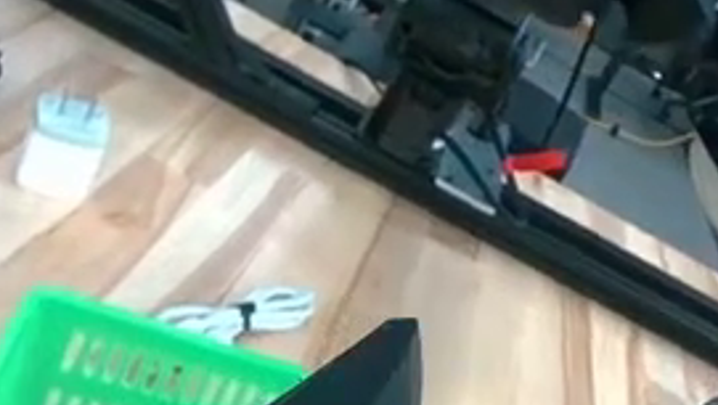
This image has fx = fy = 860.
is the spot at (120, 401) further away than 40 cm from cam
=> no
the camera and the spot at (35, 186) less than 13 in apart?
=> no
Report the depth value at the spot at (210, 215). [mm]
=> About 501 mm from the camera.
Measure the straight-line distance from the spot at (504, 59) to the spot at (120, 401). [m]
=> Somewhere around 0.339 m.
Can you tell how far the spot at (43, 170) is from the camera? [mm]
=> 449 mm, roughly.
